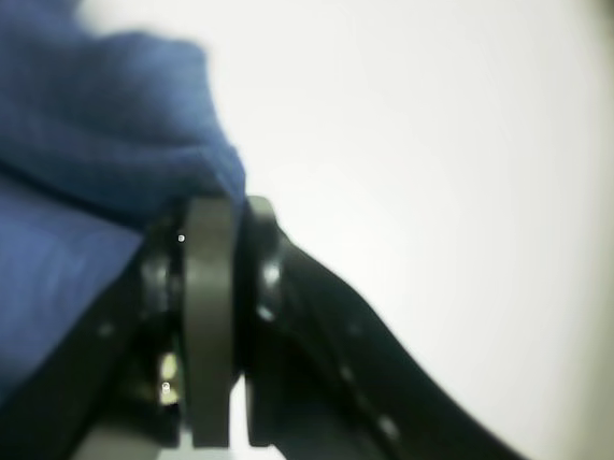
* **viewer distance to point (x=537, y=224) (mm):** 248
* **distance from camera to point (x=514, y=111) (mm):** 264
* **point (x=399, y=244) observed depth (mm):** 218
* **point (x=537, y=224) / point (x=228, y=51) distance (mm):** 141
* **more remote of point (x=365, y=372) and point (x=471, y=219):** point (x=471, y=219)
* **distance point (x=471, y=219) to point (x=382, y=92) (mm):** 60
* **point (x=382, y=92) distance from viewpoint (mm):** 238
